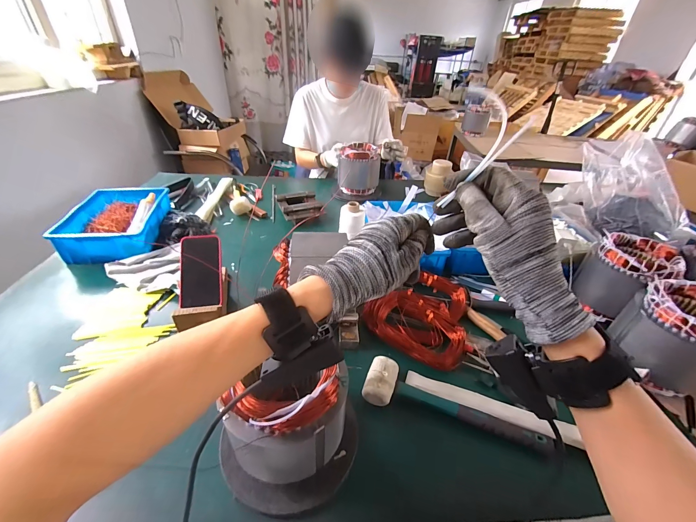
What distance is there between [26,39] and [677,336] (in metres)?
2.11

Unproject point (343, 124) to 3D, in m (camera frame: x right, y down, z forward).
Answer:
(-0.018, -0.605, 1.343)

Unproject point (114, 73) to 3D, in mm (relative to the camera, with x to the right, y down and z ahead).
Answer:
(-1152, -924, 1493)

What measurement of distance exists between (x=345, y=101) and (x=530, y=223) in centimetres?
128.7

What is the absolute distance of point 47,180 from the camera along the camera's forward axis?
4.548ft

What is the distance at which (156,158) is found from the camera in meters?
1.72

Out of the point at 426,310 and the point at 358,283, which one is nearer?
the point at 358,283

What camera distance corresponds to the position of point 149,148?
5.718ft

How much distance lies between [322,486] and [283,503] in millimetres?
52

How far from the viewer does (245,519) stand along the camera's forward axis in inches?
14.80

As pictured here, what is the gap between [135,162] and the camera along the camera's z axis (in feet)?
5.67

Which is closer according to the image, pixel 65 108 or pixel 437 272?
pixel 437 272

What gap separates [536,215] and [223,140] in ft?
6.31

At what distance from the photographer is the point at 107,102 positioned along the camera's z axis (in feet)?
4.75

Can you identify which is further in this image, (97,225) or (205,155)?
(205,155)

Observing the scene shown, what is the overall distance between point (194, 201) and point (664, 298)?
1217mm

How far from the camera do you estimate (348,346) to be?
0.58 meters

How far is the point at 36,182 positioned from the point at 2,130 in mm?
277

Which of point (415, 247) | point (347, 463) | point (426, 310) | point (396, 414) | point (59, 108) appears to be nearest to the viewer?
point (415, 247)

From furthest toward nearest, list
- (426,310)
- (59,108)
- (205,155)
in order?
(205,155), (59,108), (426,310)

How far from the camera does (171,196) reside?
100.1cm

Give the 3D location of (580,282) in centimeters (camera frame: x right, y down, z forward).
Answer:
(53.8, 4.9, 70.0)

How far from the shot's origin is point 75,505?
177mm
